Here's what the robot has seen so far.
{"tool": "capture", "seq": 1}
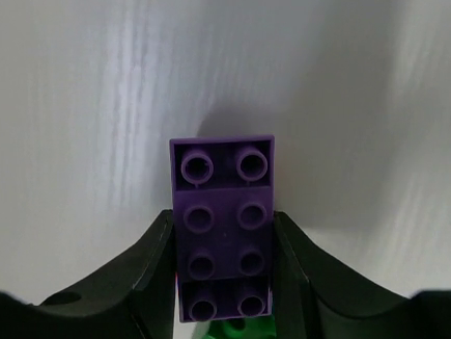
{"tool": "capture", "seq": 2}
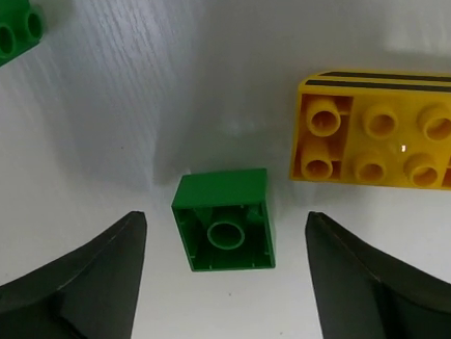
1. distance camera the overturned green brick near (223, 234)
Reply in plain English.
Close to 14.6 cm.
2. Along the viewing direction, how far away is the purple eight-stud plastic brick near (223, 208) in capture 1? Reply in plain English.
12.4 cm, roughly.
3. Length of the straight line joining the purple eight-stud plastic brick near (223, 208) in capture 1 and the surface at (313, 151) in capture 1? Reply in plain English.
That's roughly 3.8 cm.
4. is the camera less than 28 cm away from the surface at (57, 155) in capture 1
Yes
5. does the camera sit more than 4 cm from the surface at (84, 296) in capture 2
Yes
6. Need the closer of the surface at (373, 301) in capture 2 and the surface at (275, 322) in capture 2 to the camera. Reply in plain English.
The surface at (373, 301) in capture 2 sits closer.
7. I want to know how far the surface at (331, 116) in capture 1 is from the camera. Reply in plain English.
Looks like 13.2 cm.
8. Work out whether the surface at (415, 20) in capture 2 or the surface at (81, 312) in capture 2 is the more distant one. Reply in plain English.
The surface at (415, 20) in capture 2, by depth.
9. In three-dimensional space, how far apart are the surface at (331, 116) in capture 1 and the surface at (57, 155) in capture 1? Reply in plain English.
That's roughly 10.3 cm.
